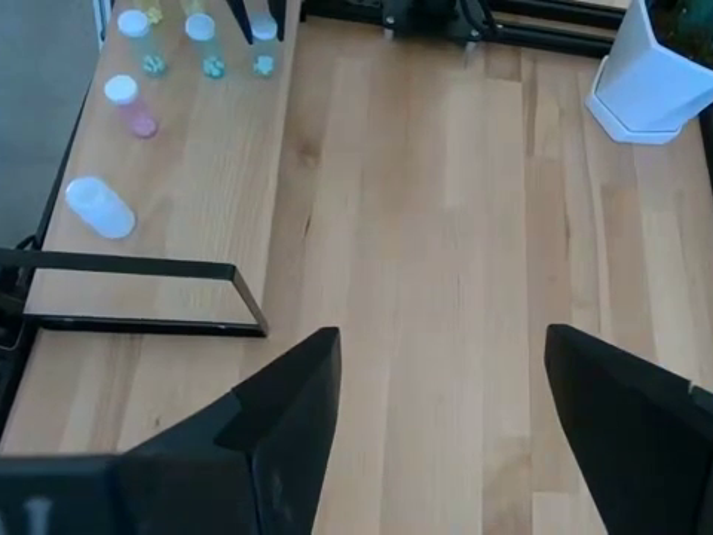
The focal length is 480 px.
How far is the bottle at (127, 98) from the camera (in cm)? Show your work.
True size: about 6.1 cm
Endpoints: (113, 78), (152, 134)
Size in pixels = sqrt((152 - 113)^2 + (134 - 78)^2) = 68 px
Distance from the camera = focal length * true size / size in pixels = 480 * 6.1 / 68 = 43.1 cm
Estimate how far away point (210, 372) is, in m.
0.448
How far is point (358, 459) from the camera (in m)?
0.439
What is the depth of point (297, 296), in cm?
48.4
